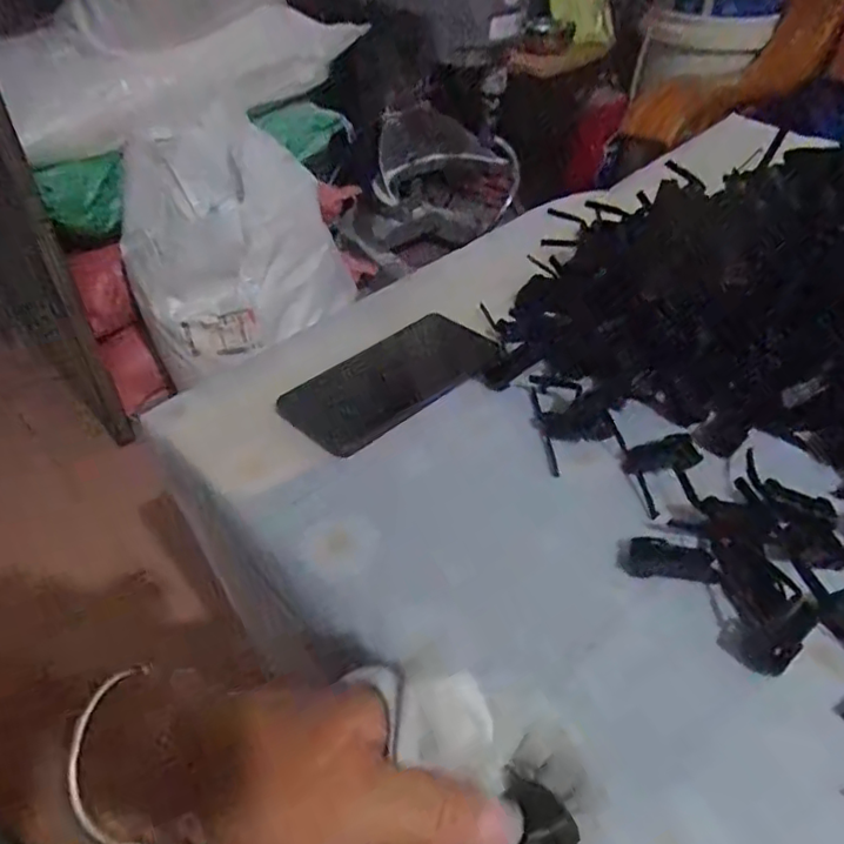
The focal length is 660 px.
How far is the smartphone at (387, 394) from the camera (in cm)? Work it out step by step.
Edges: (302, 433), (478, 333)
True span parallel to the image plane ≈ 15.1 cm
Apparent span = √((478 − 302)² + (433 − 333)²) = 202 px
Distance from the camera = focal length × true span ÷ apparent span = 660 × 15.1 ÷ 202 = 49.3 cm
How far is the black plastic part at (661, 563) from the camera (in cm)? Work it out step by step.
Edges: (616, 561), (717, 570)
True span parallel to the image plane ≈ 5.8 cm
Apparent span = √((717 − 616)² + (570 − 561)²) = 101 px
Distance from the camera = focal length × true span ÷ apparent span = 660 × 5.8 ÷ 101 = 37.9 cm
